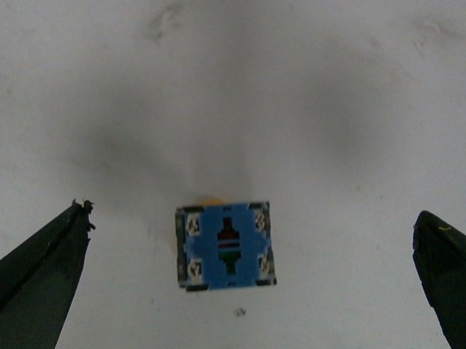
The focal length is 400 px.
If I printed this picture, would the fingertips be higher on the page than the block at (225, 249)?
Yes.
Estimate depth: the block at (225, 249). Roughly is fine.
About 5 inches.
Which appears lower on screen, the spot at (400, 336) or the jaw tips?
The spot at (400, 336).
